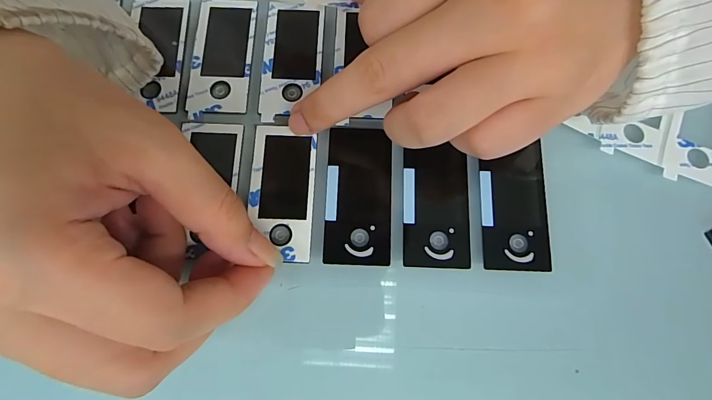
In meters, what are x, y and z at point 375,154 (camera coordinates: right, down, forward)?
(0.008, -0.020, 0.165)

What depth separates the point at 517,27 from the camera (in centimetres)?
10.5

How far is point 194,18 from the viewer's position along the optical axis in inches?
7.10

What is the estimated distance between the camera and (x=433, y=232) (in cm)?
15.6

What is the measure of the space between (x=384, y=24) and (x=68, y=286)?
116 mm

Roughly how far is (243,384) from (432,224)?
2.762 ft

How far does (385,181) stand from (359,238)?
27 millimetres

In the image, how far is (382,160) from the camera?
0.164 metres

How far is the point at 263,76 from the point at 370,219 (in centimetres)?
8.2

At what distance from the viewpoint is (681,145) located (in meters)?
0.167

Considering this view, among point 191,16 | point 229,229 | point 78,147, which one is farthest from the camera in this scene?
point 191,16

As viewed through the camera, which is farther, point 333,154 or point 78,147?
point 333,154

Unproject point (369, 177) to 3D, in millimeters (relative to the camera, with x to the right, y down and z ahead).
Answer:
(6, -10, 163)

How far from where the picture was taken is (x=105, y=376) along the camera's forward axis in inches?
4.23

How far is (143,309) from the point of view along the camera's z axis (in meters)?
0.102

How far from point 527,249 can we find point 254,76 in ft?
0.464

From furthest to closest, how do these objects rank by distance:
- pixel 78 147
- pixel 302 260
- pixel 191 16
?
pixel 191 16 → pixel 302 260 → pixel 78 147

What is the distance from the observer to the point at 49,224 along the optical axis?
0.089 meters

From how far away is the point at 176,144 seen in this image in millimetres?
121

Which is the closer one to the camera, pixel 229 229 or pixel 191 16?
pixel 229 229

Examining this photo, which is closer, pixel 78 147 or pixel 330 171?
pixel 78 147

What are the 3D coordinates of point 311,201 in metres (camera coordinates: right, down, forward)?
(-0.019, 0.001, 0.159)

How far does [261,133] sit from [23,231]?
0.095 meters
